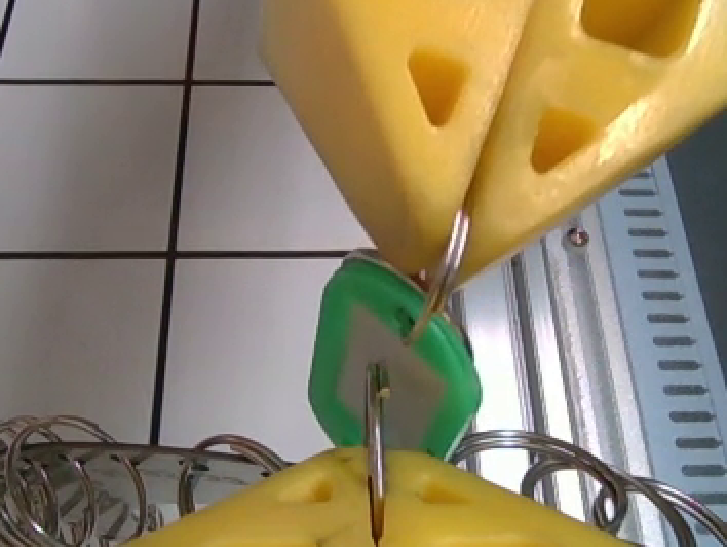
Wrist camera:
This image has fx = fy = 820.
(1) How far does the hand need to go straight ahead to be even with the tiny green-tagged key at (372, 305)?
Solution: approximately 1.5 centimetres
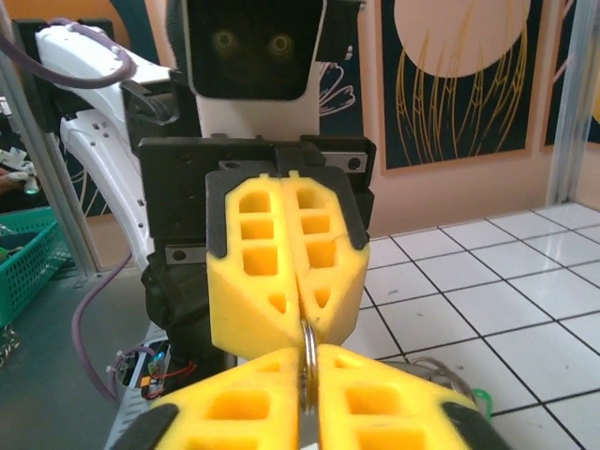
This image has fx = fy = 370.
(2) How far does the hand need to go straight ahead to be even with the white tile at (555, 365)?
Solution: approximately 22.2 centimetres
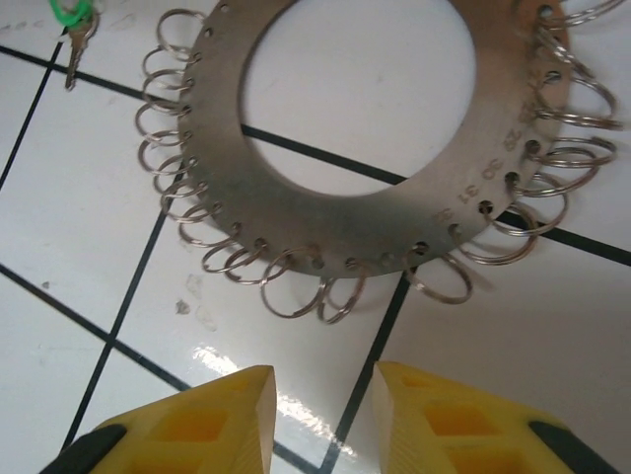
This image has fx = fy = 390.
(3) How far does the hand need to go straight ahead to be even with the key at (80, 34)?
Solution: approximately 14.4 centimetres
